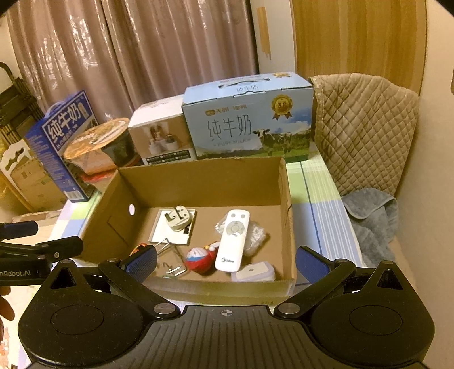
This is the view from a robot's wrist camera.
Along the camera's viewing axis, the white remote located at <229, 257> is 32.5 centimeters out.
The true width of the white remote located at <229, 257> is 4.1 centimeters.
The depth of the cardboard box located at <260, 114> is 40.6 centimeters.
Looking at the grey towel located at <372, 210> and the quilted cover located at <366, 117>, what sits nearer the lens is the quilted cover.
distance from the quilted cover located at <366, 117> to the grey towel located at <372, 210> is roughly 31.3 centimeters
